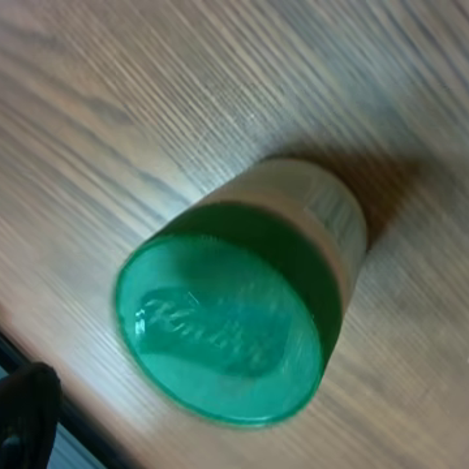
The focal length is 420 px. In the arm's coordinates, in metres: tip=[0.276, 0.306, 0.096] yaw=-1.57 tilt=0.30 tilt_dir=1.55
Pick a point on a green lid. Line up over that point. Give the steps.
Green lid: at (228, 310)
Where the gripper would land: (300, 337)
Error right in the image ≈ -0.020 m
Error up in the image ≈ 0.005 m
Image right, in the arm's axes = (cos(yaw), sin(yaw)) = (cos(-1.57), sin(-1.57)) = (0.001, -1.000)
Image up, in the arm's axes = (-sin(yaw), cos(yaw)) = (1.000, 0.001)
Move = error right × image right + error up × image up = -0.020 × (0.001, -1.000) + 0.005 × (1.000, 0.001) = (0.005, 0.020) m
Goal = tip + move = (0.276, 0.306) + (0.005, 0.020) = (0.281, 0.326) m
Distance to move = √(0.005² + 0.020²) = 0.021 m
Lined up to begin with (within 0.02 m)? 0.021 ≥ 0.02, so no
